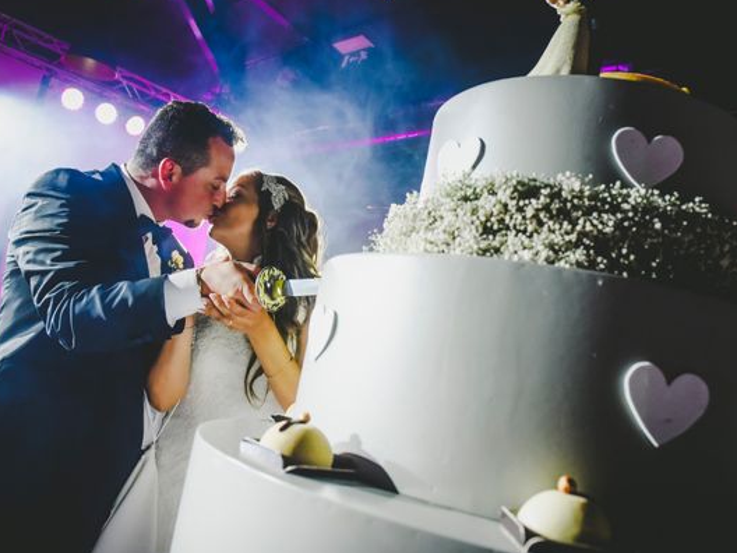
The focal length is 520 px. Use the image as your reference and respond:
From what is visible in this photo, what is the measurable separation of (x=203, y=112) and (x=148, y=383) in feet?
4.65

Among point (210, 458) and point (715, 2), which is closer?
point (210, 458)

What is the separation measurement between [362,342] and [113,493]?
148 cm

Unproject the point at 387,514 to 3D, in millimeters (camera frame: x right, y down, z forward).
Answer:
(36, 466, 999)

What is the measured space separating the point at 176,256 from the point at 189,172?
44 cm

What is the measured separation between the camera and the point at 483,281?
126cm

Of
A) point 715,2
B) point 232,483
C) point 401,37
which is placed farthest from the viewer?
point 401,37

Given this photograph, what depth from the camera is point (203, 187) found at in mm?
2673

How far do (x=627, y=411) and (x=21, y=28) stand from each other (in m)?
8.60

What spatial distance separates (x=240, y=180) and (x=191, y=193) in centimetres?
57

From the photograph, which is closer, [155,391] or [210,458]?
[210,458]

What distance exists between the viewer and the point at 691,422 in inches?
46.7

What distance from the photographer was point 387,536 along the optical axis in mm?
966

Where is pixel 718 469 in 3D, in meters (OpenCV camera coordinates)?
(0.81, 0.45, 1.21)

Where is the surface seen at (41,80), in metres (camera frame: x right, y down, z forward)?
(-5.61, -3.36, 8.78)

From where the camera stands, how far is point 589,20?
1.93 m

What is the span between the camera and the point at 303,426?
1.24m

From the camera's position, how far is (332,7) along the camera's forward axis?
236 inches

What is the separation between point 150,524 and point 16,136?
27.6ft

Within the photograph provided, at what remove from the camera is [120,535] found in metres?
2.42

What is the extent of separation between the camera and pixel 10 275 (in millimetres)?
2120

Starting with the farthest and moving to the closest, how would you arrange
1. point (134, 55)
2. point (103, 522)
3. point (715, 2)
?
point (134, 55) → point (715, 2) → point (103, 522)

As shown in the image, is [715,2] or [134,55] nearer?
[715,2]
